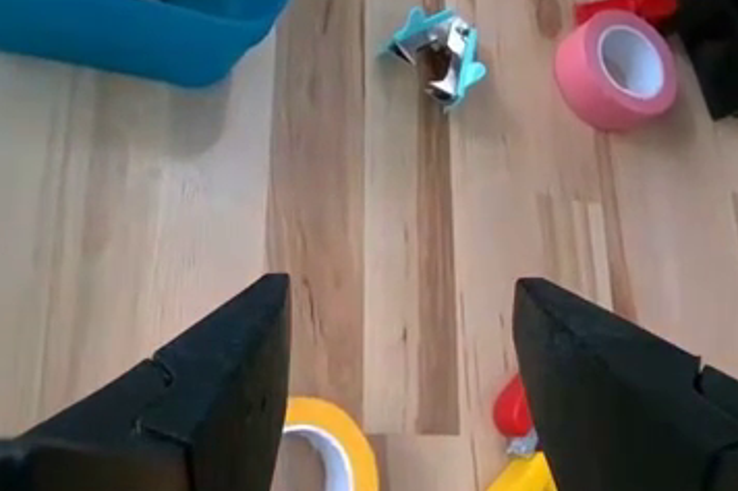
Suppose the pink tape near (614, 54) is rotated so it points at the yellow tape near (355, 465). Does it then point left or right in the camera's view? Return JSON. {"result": "left"}
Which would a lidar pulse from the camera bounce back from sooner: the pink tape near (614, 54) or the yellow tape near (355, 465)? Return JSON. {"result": "the yellow tape"}
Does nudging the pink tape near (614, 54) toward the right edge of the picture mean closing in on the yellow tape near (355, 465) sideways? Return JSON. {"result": "no"}
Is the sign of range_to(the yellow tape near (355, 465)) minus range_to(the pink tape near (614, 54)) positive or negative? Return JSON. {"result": "negative"}
